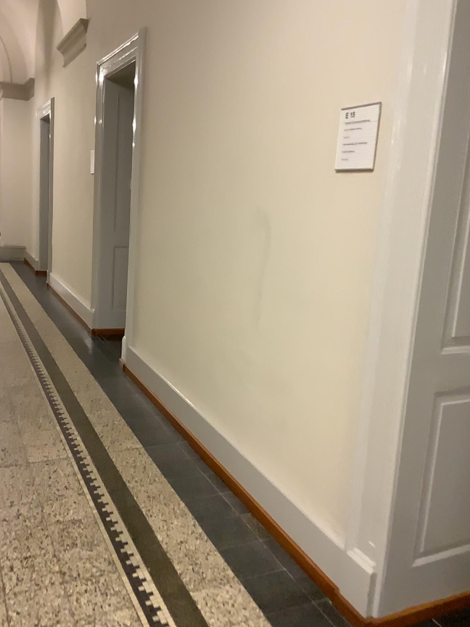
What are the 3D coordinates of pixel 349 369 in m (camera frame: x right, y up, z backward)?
(0.41, -0.20, -2.13)

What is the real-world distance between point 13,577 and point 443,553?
153 cm

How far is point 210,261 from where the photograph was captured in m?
3.17

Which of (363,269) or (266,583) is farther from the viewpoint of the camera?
(266,583)

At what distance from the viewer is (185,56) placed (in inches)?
137

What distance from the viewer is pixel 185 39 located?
11.4ft

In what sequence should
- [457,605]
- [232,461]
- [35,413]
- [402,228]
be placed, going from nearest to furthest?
1. [402,228]
2. [457,605]
3. [232,461]
4. [35,413]

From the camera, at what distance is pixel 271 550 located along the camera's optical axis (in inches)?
94.9

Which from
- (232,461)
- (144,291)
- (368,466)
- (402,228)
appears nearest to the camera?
(402,228)

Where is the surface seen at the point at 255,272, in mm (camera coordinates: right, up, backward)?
(93, 189, -2719)

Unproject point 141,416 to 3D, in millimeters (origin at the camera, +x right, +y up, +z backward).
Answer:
(-590, -651, -3719)

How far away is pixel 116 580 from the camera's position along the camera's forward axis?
2.17m

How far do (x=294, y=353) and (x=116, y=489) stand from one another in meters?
1.11

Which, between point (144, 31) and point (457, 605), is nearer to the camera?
point (457, 605)

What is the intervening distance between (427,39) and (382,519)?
1.47m

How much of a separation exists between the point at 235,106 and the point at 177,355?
5.08 ft

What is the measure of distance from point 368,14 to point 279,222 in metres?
0.86

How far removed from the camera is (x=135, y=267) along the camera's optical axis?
14.2 feet

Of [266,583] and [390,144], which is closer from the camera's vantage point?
[390,144]

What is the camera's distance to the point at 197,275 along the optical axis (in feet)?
11.0

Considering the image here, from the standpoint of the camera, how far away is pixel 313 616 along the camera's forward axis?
6.78 ft

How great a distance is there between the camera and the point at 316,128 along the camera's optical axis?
2251 mm

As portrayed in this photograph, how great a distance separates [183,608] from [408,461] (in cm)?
92
